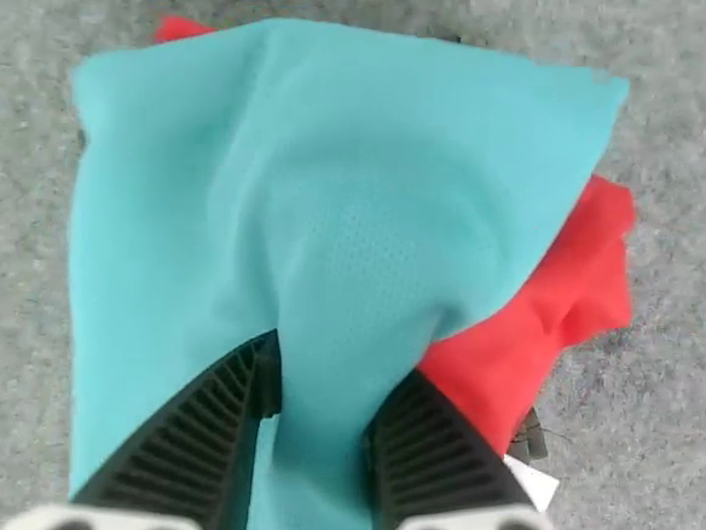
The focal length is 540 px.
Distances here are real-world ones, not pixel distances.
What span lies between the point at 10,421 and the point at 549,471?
0.778 ft

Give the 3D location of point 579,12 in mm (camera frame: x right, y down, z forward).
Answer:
(86, -95, 206)

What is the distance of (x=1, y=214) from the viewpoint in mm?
235

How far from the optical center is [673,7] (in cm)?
20.5

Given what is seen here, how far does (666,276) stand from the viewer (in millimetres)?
217

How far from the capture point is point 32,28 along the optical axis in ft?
0.73

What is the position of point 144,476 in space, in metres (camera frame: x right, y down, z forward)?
(-0.032, 0.032, 0.084)

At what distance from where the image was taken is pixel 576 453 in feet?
0.75

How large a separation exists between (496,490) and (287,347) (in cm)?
5.2

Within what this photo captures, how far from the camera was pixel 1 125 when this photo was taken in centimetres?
23.0

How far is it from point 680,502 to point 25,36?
13.03 inches

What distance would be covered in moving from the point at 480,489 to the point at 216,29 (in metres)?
0.20

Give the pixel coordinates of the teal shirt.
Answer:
(317, 174)

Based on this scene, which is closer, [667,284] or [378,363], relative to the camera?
[378,363]

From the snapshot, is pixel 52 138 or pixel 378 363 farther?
pixel 52 138

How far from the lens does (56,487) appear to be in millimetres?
247

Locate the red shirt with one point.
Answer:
(539, 327)

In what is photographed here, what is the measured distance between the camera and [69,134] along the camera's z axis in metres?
0.23

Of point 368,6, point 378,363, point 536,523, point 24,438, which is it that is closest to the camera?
point 536,523
